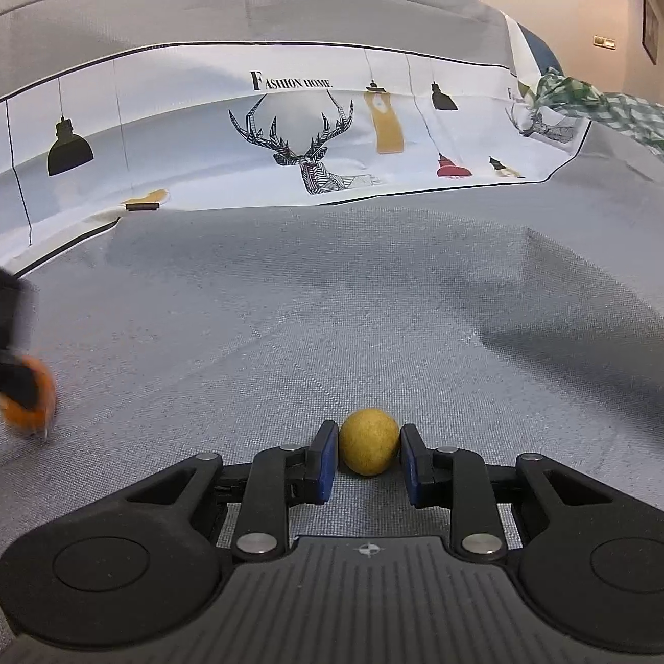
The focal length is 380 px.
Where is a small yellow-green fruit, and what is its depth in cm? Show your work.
Pixel: (369, 447)
Opposite edges: (369, 407), (369, 477)
Apparent size = 477 - 407 = 70 px
Physical size ≈ 2.5 cm
Distance from the camera = focal length × physical size / apparent size = 380 × 2.5 / 70 = 13.6 cm
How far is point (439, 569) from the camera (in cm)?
5.1
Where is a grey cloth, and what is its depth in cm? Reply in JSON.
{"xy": [425, 317], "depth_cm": 22.9}
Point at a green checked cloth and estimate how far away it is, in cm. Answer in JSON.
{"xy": [645, 123], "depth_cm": 61.0}
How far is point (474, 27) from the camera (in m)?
0.59
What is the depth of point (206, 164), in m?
0.40
